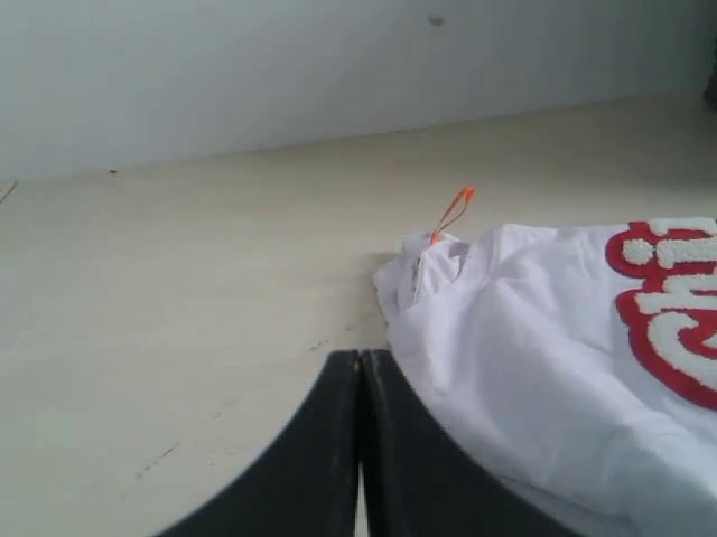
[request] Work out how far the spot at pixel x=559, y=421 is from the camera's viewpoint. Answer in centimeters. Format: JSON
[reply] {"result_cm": 24.9}
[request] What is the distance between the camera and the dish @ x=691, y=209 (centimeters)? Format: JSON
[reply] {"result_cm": null}
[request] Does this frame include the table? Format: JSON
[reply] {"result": true}
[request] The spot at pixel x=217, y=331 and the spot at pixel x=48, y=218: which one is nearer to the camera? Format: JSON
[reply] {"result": "spot at pixel x=217, y=331"}
